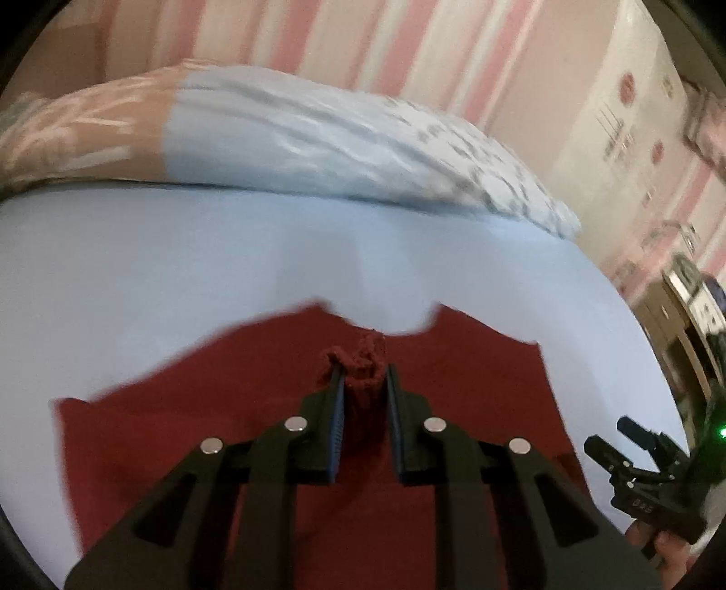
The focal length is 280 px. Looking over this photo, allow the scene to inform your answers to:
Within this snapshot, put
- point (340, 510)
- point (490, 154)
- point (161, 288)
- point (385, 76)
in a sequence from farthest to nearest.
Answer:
1. point (385, 76)
2. point (490, 154)
3. point (161, 288)
4. point (340, 510)

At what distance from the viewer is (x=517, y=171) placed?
2.500 feet

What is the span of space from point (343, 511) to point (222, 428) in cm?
10.8

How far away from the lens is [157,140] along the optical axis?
0.306m

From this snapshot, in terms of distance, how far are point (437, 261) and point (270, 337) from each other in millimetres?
288

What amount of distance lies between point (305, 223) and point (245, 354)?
0.761 ft

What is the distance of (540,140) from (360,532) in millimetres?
1545

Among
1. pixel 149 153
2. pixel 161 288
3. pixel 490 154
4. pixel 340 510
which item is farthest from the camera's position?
pixel 490 154

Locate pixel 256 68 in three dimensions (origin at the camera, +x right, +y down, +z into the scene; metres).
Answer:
(-0.303, -0.652, 0.551)

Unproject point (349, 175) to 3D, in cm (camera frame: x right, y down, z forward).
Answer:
(-2.3, -21.1, 44.9)

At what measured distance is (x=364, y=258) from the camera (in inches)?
14.80

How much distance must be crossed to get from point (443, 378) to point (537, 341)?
0.691ft

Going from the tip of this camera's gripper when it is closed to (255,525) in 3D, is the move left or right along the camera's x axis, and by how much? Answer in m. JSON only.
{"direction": "left", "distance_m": 0.021}

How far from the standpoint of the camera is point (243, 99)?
0.363 meters

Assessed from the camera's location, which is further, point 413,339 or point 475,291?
point 475,291

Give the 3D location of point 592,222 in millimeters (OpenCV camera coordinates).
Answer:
(1425, -476, 1258)

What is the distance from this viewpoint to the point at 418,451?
6.8 cm

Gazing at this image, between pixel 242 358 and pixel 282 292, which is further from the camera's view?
pixel 282 292

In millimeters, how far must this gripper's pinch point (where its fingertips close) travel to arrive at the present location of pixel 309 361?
117

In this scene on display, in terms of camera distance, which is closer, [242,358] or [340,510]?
[340,510]

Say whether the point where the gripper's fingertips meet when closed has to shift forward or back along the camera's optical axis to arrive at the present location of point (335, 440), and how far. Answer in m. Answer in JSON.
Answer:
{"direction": "back", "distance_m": 0.058}

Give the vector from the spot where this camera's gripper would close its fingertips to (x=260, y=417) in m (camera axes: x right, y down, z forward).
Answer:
(-0.077, 0.055, 0.058)

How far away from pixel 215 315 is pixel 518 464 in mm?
268

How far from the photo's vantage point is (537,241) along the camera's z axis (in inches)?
26.66

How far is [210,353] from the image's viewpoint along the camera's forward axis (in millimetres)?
215

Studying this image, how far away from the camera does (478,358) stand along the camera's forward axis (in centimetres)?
29.7

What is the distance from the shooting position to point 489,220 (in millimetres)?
600
